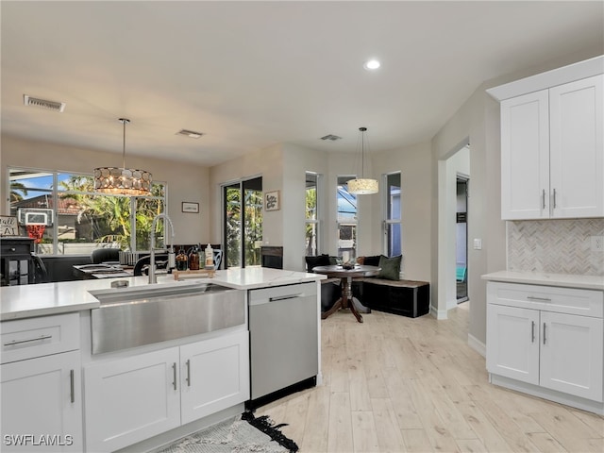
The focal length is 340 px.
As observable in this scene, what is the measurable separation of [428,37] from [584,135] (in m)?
1.37

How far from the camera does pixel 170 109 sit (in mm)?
4086

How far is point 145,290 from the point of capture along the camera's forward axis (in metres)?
2.20

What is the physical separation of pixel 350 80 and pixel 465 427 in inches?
119

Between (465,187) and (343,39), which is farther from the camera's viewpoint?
(465,187)

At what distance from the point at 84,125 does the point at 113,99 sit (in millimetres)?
1328

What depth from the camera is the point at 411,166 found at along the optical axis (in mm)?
5711

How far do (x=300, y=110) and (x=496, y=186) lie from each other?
2.37 metres

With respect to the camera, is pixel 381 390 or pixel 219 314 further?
pixel 381 390

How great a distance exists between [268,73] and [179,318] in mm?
2389

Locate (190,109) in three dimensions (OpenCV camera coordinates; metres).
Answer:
(-1.37, -1.44, 4.10)

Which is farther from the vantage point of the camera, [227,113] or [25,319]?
[227,113]

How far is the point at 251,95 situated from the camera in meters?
3.73

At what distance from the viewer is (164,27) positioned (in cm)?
248

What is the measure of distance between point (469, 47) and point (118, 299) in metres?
3.24

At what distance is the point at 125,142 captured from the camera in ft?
18.3

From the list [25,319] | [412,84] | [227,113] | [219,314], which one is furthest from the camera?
[227,113]

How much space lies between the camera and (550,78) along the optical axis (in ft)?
8.46

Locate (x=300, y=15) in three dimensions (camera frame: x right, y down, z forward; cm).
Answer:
(-1, -147, 234)

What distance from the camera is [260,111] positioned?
4.21 m

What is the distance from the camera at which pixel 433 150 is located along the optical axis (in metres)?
5.34

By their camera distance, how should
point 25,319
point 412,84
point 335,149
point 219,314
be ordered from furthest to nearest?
point 335,149, point 412,84, point 219,314, point 25,319

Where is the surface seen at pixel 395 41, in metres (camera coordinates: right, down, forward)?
(0.75, -1.46, 2.66)
